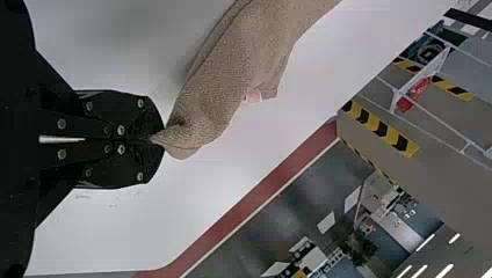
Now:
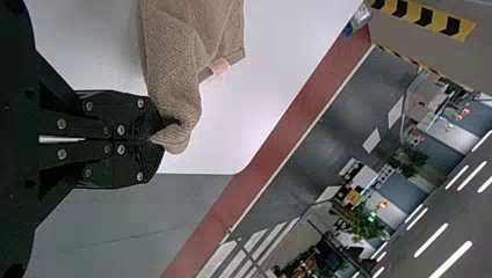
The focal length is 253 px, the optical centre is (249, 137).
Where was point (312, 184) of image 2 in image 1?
[260, 257]
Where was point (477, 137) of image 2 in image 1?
[421, 238]
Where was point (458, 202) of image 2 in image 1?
out of view
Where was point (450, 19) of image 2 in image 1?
[400, 137]
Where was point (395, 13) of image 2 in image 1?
[358, 118]
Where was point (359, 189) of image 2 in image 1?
[306, 271]
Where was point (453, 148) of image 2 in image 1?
[399, 244]
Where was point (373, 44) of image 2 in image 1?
[338, 137]
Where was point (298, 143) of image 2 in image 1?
[254, 213]
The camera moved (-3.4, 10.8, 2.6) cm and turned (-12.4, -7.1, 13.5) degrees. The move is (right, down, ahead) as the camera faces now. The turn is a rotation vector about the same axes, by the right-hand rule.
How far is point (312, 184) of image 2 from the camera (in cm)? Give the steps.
Match in image 1: (260, 257)
Lens distortion: small
Corrected for the turn = (260, 257) rotated by (12.4, 7.1, -13.5) degrees = (310, 188)
Parallax in y = 188 - 184 = 4 px, too small to triangulate
Estimated depth: about 507.0 cm
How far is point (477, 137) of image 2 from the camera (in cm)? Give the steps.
Match in image 1: (421, 238)
Lens distortion: small
Corrected for the turn = (421, 238) rotated by (12.4, 7.1, -13.5) degrees = (476, 138)
Parallax in x = 476 - 477 = -1 px, too small to triangulate
Estimated depth: about 1109.4 cm
